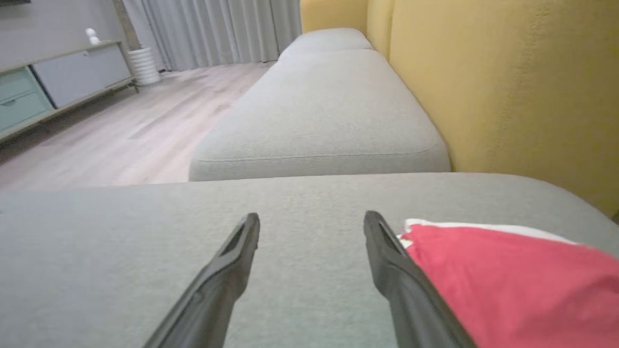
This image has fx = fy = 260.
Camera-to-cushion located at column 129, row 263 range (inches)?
about 9.7 inches
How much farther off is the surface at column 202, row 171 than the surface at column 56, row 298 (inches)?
about 12.9 inches
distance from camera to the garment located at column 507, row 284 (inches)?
about 6.2 inches
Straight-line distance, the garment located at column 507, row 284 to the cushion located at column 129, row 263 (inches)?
about 12.6 inches
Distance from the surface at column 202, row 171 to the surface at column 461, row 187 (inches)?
about 18.6 inches
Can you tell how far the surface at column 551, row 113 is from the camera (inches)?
about 14.9 inches
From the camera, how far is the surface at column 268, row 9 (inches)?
about 124.5 inches
